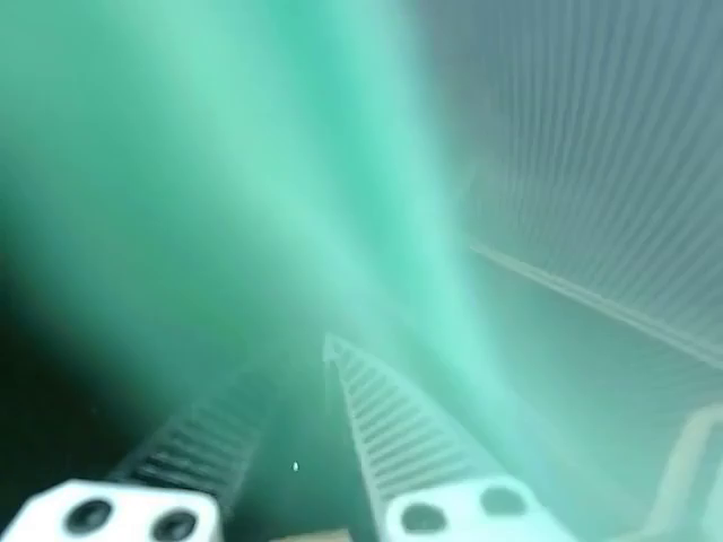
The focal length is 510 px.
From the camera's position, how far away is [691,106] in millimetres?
223

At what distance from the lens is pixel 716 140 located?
0.224 metres

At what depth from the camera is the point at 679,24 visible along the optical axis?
0.714ft

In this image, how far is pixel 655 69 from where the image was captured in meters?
0.221

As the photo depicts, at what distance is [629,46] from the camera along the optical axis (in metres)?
0.220

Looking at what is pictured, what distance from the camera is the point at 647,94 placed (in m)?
0.223

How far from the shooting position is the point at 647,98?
22.3cm

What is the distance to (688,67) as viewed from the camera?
221 millimetres

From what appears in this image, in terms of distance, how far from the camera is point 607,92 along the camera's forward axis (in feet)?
0.734
